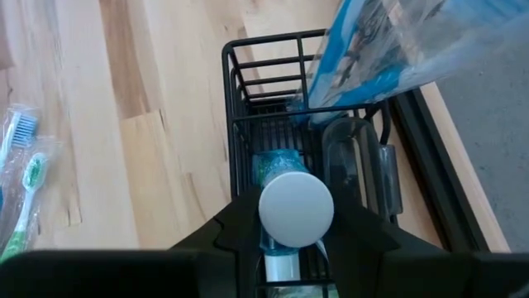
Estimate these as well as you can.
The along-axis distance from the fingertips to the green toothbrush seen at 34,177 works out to 10.3 centimetres.
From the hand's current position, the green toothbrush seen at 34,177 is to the left.
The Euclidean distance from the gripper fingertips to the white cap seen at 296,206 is 2.9 centimetres.
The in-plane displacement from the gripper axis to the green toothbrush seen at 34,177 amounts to 20.3 centimetres to the left and 4.4 centimetres down.
